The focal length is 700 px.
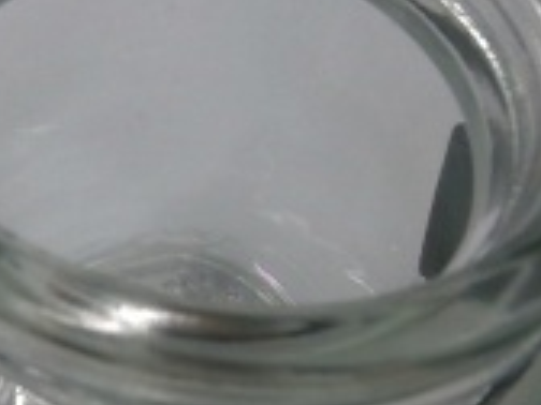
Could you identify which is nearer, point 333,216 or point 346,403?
point 346,403

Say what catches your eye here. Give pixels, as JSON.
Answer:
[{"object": "open glass jar", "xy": [236, 162]}]

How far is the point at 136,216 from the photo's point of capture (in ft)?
0.534

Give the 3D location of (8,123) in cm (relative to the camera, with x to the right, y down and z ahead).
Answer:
(-6.4, -2.0, 16.4)

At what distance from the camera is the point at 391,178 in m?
0.177

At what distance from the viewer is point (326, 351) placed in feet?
0.226

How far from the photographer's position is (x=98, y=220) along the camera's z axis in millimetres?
160

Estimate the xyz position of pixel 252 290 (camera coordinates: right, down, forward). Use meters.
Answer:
(-0.004, 0.020, 0.156)

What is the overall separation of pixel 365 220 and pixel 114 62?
73 millimetres

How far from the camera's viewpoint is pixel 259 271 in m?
0.161

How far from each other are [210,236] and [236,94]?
39mm

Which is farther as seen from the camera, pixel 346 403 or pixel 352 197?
pixel 352 197

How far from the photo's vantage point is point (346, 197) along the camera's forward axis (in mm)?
174

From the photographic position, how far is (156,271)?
155 millimetres

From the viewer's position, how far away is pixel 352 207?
0.173m

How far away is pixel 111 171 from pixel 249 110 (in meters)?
0.038

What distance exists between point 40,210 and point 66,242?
0.010 meters
